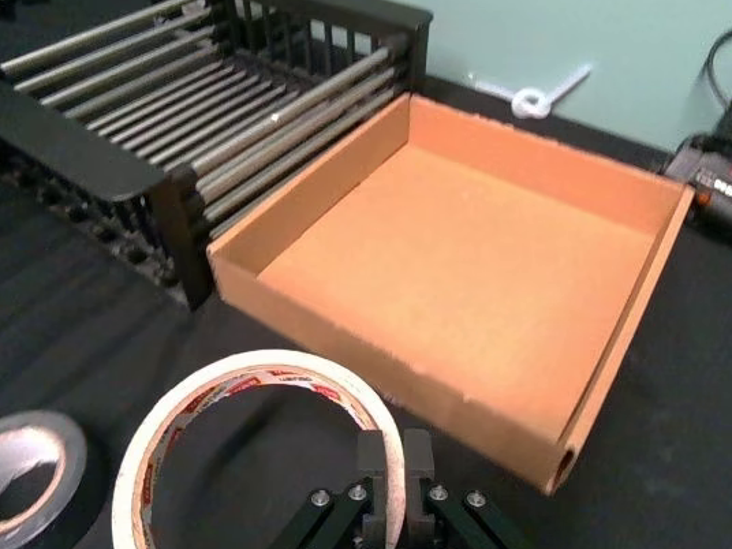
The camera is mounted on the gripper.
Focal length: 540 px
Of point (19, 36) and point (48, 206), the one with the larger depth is point (19, 36).
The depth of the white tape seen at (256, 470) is 24 cm.
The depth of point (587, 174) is 34 cm.
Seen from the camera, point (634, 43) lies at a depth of 37 cm.
